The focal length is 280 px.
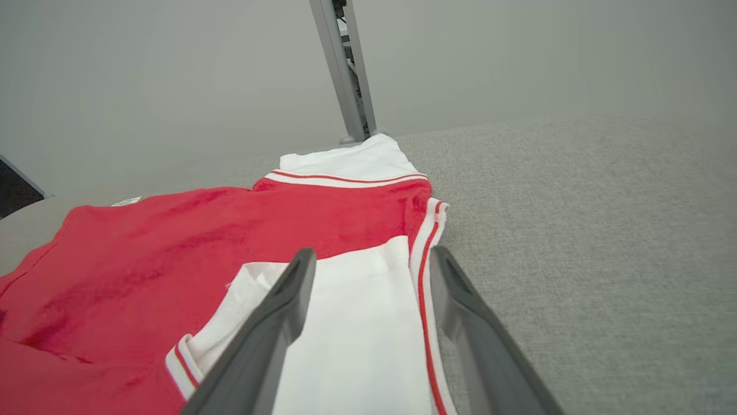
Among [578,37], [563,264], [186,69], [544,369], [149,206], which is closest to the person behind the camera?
[544,369]

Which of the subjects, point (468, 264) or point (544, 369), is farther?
point (468, 264)

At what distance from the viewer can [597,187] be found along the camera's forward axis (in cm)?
21.6

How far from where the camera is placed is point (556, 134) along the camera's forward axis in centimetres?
28.6

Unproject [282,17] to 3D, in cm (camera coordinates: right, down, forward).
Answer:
(-14.7, -33.5, 49.7)

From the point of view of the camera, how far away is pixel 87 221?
305 mm

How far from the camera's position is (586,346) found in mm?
137

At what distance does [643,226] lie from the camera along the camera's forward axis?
18.3 centimetres

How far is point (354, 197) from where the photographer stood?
244 millimetres

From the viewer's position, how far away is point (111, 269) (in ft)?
0.750

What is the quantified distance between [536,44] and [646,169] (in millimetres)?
372

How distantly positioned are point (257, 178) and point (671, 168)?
381 mm

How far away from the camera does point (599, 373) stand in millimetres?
128

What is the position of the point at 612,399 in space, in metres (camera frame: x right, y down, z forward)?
(0.109, 0.085, 0.120)

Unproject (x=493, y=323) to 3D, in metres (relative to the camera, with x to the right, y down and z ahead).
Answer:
(0.033, 0.030, 0.072)

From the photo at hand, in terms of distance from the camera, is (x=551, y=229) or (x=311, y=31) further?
(x=311, y=31)

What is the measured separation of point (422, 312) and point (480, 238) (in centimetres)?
7.4

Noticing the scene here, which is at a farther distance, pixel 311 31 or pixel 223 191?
pixel 311 31

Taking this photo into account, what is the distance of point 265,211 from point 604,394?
25.0 centimetres

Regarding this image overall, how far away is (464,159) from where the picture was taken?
272 mm

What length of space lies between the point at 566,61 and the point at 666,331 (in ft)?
1.734

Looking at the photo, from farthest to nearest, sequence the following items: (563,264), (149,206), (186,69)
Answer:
1. (186,69)
2. (149,206)
3. (563,264)

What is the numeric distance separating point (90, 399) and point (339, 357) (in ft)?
0.494
